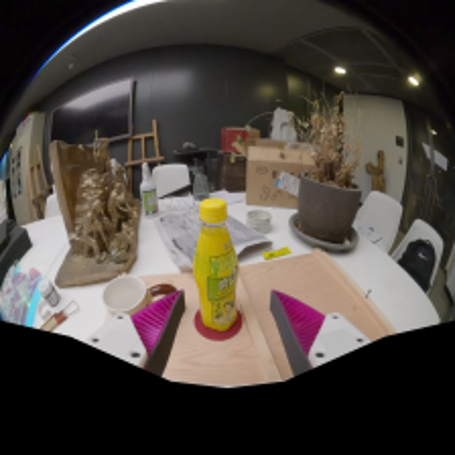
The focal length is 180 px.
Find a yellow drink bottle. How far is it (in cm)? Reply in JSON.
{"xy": [216, 258], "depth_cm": 20.9}
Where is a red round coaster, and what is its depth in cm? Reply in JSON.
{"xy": [232, 330], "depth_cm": 28.2}
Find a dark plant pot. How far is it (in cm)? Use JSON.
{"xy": [326, 212], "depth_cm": 46.5}
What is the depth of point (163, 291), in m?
0.276
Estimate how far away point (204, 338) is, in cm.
26.7
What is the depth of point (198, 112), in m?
1.960
